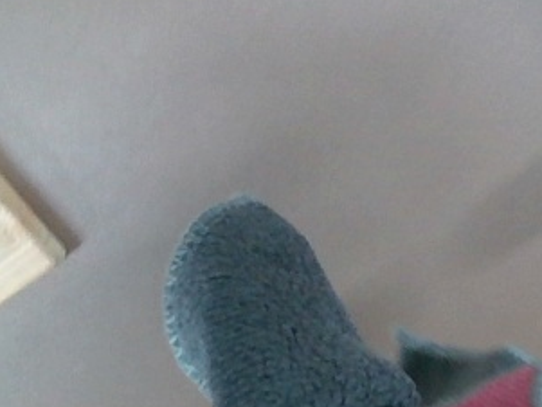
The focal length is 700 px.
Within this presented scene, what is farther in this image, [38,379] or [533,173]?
[38,379]

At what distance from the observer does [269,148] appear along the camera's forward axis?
1.171 feet

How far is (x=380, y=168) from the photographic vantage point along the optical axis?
1.151 ft

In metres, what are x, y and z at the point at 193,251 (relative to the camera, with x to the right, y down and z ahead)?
(-0.017, 0.011, 0.156)

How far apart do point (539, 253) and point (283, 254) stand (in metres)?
0.24

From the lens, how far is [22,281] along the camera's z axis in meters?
0.39

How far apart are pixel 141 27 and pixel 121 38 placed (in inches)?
0.45

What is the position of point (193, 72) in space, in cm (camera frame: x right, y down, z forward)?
(-3.7, -6.3, 35.0)

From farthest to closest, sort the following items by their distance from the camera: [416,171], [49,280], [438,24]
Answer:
[49,280]
[416,171]
[438,24]

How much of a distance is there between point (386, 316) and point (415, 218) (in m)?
0.06

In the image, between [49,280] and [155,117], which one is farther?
[49,280]

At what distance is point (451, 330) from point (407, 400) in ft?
0.84

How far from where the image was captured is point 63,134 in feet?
1.22

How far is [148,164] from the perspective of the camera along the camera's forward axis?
0.37 meters

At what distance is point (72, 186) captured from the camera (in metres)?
0.38

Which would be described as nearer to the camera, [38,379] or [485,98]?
[485,98]

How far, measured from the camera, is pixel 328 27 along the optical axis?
1.090 ft

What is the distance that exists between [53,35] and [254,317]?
0.851 feet

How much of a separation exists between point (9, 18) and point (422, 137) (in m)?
0.21

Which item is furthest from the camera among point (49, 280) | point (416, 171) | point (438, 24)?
point (49, 280)

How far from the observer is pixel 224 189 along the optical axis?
0.37 metres

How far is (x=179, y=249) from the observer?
0.16 metres

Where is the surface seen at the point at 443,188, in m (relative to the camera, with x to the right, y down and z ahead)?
(0.088, -0.008, 0.349)
